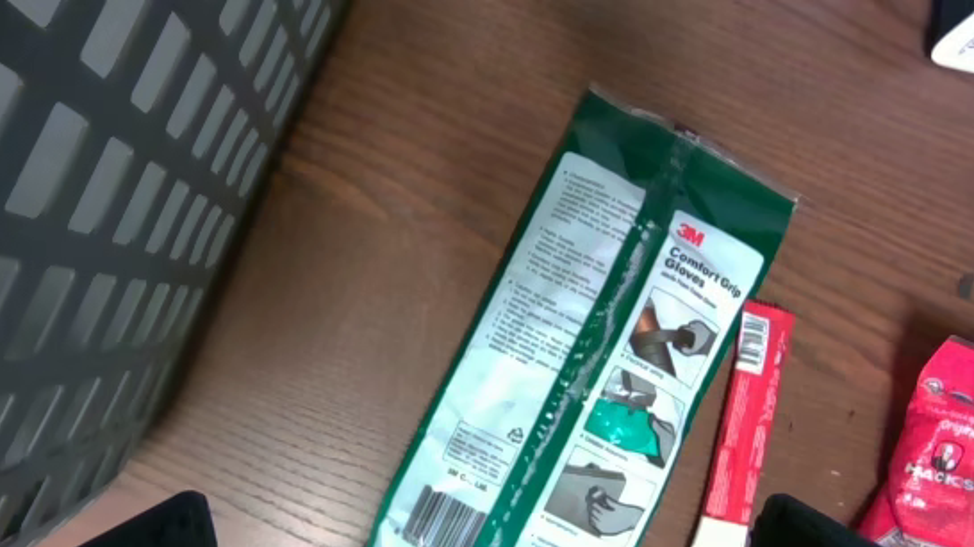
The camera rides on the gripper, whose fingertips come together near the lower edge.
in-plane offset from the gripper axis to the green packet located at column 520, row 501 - 0.022 m right and 0.147 m down.
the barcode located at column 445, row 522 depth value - 0.302 m.
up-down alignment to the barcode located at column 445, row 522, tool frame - 0.155 m down.
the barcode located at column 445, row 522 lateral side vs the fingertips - Left.
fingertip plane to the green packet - 0.161 m.
